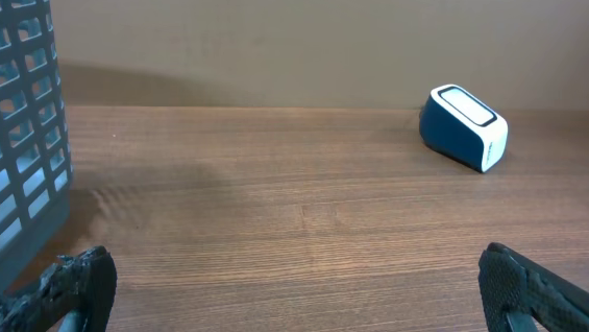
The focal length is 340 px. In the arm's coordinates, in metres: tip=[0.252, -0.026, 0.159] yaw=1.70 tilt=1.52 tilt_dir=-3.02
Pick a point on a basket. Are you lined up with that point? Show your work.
Basket: pixel (19, 147)
Spot straight below the gripper: below the image
Offset right in the image ≈ -0.214 m
Offset up in the image ≈ 0.157 m
Image right, in the arm's axes = (cos(yaw), sin(yaw)) = (cos(1.70), sin(1.70)) = (-0.129, 0.992)
Image up, in the arm's axes = (-sin(yaw), cos(yaw)) = (-0.992, -0.129)
Move = offset right · image right + offset up · image up = -0.214 · (-0.129, 0.992) + 0.157 · (-0.992, -0.129) = (-0.128, -0.233) m
New position = tip + move = (0.252, -0.026) + (-0.128, -0.233) = (0.124, -0.259) m
Length of the move = √((-0.128)² + (-0.233)²) = 0.266 m
Lined up (within 0.02 m)? 0.266 ≥ 0.02, so no
